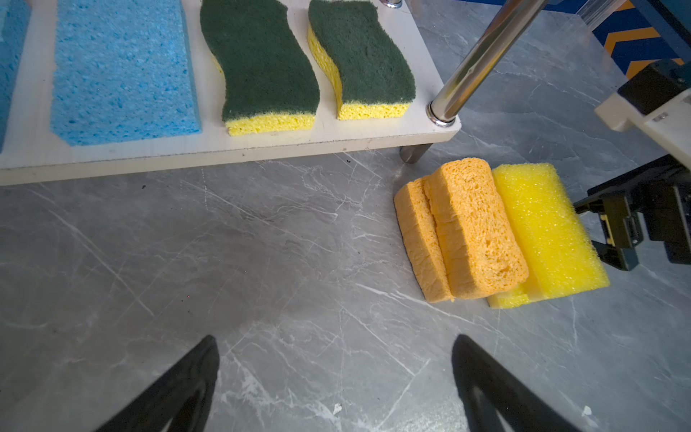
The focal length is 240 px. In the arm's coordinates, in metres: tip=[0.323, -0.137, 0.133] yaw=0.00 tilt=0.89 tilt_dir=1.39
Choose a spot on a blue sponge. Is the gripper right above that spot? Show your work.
Blue sponge: at (123, 80)
Going straight down, the gripper lands at: (302, 337)
Error right in the picture ≈ -0.132 m
Error up in the picture ≈ 0.148 m
Picture right, in the arm's axes = (cos(yaw), sin(yaw)) = (cos(0.00), sin(0.00)) = (1.000, 0.000)
Picture up, in the arm's axes = (-sin(yaw), cos(yaw)) = (0.000, 1.000)
Move = error right * picture right + error up * picture up = -0.132 * (1.000, 0.000) + 0.148 * (0.000, 1.000) = (-0.132, 0.148) m
New position = tip + move = (0.323, -0.137) + (-0.132, 0.148) = (0.191, 0.011) m
Distance to move = sqrt((-0.132)^2 + 0.148^2) = 0.198 m
Lined up (within 0.02 m)? 0.198 >= 0.02, so no
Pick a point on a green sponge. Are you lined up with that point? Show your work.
Green sponge: at (272, 87)
Going straight down, the gripper lands at: (302, 337)
Error right in the picture ≈ -0.038 m
Error up in the picture ≈ 0.153 m
Picture right, in the arm's axes = (cos(yaw), sin(yaw)) = (cos(0.00), sin(0.00)) = (1.000, 0.000)
Picture up, in the arm's axes = (-sin(yaw), cos(yaw)) = (0.000, 1.000)
Move = error right * picture right + error up * picture up = -0.038 * (1.000, 0.000) + 0.153 * (0.000, 1.000) = (-0.038, 0.153) m
New position = tip + move = (0.323, -0.137) + (-0.038, 0.153) = (0.285, 0.016) m
Distance to move = sqrt((-0.038)^2 + 0.153^2) = 0.158 m
Lined up (within 0.02 m)? 0.158 >= 0.02, so no
